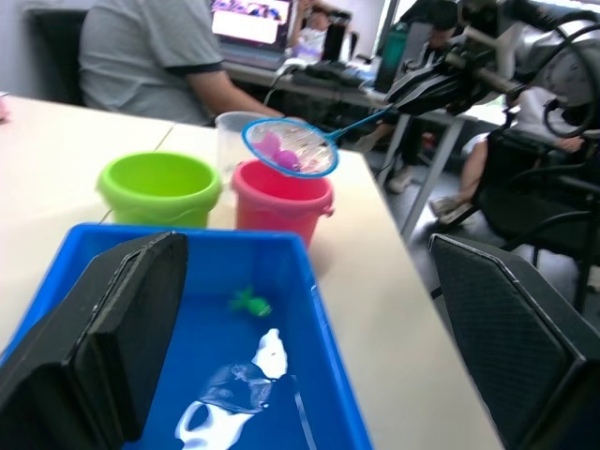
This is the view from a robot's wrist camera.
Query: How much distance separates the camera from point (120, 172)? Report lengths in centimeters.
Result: 37.2
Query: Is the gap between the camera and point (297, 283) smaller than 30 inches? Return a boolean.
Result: true
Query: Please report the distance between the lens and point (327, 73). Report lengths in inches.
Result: 47.5
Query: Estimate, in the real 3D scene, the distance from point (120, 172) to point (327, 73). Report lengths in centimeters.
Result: 98.8
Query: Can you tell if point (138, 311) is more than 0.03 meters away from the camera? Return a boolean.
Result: true
